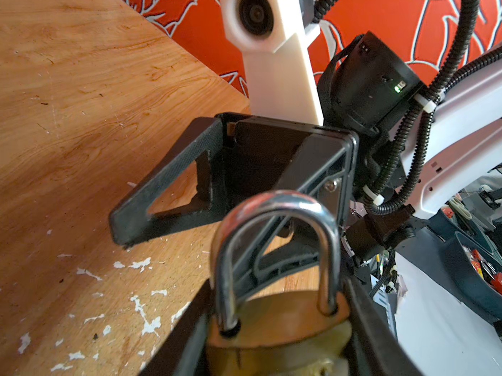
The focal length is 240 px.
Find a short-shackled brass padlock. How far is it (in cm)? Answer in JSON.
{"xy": [285, 334], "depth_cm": 7.1}
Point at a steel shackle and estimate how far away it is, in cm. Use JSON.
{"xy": [257, 205], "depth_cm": 6.3}
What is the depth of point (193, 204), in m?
0.152
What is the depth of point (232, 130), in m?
0.156
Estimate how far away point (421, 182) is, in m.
0.337
